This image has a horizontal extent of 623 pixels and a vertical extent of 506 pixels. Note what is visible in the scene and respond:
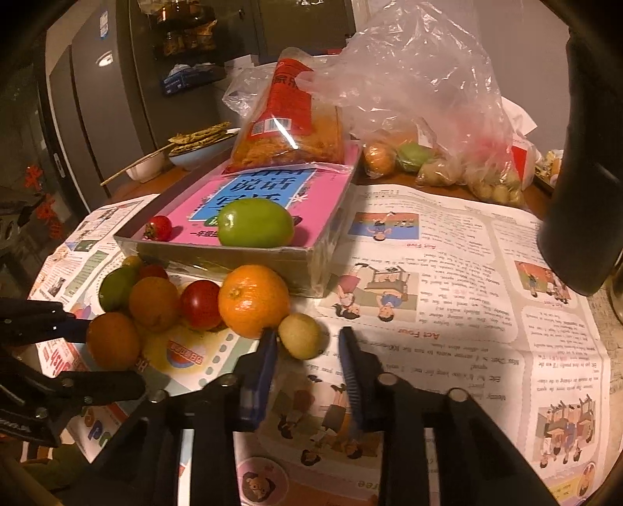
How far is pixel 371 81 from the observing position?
0.700ft

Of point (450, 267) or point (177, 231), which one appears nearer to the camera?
point (450, 267)

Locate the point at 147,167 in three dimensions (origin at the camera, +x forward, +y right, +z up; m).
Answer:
(0.440, -0.390, 0.255)

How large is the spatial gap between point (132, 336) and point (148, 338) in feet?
0.069

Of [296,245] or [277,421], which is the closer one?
[277,421]

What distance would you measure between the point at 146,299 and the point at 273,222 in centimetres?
9.9

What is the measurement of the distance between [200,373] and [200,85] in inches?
49.39

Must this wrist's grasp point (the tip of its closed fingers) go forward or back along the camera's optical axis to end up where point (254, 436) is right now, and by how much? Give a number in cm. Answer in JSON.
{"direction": "back", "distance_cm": 3.4}

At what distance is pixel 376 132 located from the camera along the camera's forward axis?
25.3cm

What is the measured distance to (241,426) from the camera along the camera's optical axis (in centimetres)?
6.4

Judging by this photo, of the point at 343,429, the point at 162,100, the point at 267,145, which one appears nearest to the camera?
the point at 343,429

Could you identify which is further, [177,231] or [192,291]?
[177,231]

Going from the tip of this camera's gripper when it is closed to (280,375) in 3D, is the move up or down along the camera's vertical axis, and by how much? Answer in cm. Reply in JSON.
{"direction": "down", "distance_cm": 1.8}

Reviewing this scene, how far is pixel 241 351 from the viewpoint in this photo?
0.434 feet

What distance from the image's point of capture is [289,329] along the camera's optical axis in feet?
0.384

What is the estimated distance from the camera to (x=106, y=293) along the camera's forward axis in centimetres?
13.6

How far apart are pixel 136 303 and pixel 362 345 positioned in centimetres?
14.6

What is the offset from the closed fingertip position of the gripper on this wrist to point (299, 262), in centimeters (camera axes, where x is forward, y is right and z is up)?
(0.1, -0.7, 4.2)

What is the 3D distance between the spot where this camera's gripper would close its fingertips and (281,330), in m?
0.019

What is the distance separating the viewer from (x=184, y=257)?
16.0 cm

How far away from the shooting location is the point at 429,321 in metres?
0.128

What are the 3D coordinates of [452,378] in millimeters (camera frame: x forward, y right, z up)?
(100, 75, -56)

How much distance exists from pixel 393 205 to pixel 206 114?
132.4 cm

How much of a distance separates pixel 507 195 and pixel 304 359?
28.4cm

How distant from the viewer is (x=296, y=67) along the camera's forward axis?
0.273 m

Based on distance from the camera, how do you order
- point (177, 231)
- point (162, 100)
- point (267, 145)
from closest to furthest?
point (177, 231) → point (267, 145) → point (162, 100)

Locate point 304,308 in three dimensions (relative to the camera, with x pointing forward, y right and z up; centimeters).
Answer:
(15.0, -0.3, -2.3)
